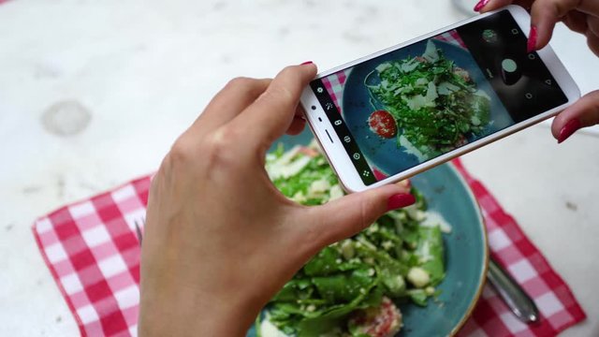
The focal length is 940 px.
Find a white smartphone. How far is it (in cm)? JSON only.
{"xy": [434, 99], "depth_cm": 60.9}
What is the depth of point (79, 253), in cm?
70.8
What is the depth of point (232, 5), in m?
0.863
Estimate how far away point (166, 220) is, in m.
0.546
